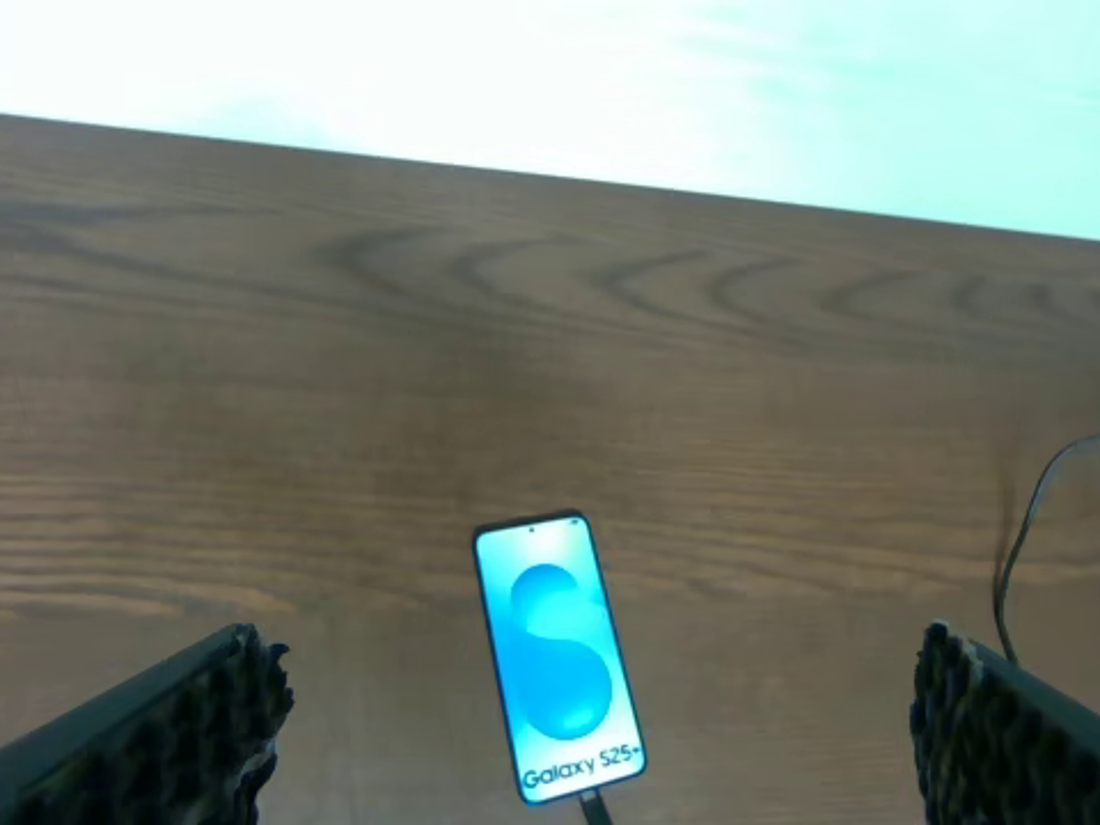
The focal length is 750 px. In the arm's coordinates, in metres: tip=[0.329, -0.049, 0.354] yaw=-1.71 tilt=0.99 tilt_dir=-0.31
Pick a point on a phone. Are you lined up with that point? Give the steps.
Phone: pixel (578, 752)
Spot straight below the gripper: (441, 790)
Offset right in the image: about 0.074 m
Offset up in the image: about 0.019 m
Image right, in the arm's axes = (cos(yaw), sin(yaw)) = (cos(-1.71), sin(-1.71)) = (-0.139, -0.990)
Image up, in the arm's axes = (-sin(yaw), cos(yaw)) = (0.990, -0.139)
Move = offset right * image right + offset up * image up = 0.074 * (-0.139, -0.990) + 0.019 * (0.990, -0.139) = (0.009, -0.076) m
New position = tip + move = (0.329, -0.049) + (0.009, -0.076) = (0.338, -0.125) m
Distance to move = sqrt(0.009^2 + (-0.076)^2) = 0.077 m
Lined up (within 0.02 m)? 0.077 >= 0.02, so no
